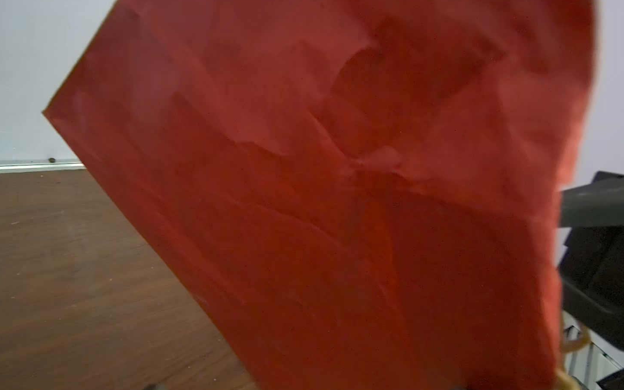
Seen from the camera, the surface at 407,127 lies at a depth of 0.07 metres.
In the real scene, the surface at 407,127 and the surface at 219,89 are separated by 0.05 metres, point to point.
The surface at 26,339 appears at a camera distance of 0.26 metres.
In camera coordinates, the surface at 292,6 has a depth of 0.07 metres.
